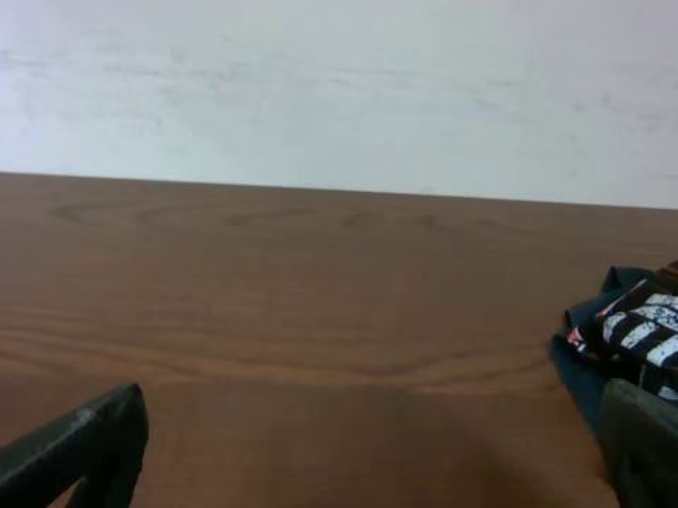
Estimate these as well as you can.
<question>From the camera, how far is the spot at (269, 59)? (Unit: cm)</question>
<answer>Roughly 55.2 centimetres.</answer>
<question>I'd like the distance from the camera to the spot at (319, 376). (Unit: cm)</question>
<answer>Roughly 33.8 centimetres.</answer>
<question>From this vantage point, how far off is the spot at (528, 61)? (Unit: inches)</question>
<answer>Roughly 20.9 inches.</answer>
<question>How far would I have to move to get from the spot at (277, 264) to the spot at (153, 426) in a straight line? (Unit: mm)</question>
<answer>Roughly 204 millimetres.</answer>
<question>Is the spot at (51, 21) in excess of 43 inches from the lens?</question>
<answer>No.</answer>
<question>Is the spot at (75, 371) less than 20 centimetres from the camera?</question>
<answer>No.</answer>
